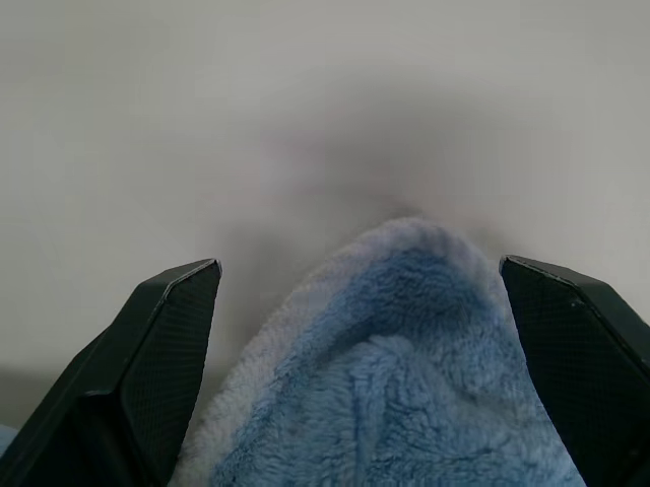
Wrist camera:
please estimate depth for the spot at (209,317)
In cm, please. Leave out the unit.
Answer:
8.5
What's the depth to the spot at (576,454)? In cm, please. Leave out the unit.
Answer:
7.1
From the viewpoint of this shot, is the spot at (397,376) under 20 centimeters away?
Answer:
yes
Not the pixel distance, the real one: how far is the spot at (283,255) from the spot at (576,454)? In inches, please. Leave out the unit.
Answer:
3.1
